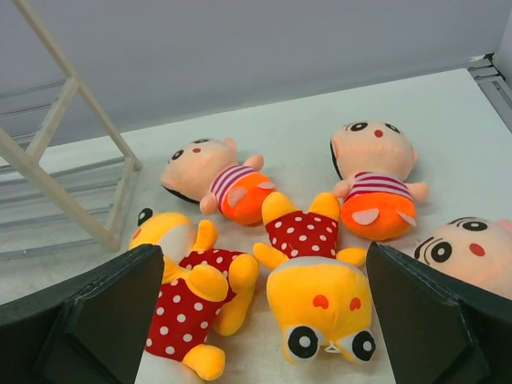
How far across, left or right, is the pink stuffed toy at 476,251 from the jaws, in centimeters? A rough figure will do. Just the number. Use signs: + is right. 20
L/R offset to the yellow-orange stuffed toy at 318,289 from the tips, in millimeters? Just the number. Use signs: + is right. 54
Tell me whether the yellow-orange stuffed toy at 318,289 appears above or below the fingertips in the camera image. below
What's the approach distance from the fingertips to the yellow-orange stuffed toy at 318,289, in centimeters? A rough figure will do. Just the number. 8
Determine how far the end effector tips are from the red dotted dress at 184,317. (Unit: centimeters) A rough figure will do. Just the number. 24
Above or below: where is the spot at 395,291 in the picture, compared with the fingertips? below
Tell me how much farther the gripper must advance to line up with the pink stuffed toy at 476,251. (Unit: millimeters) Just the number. 94
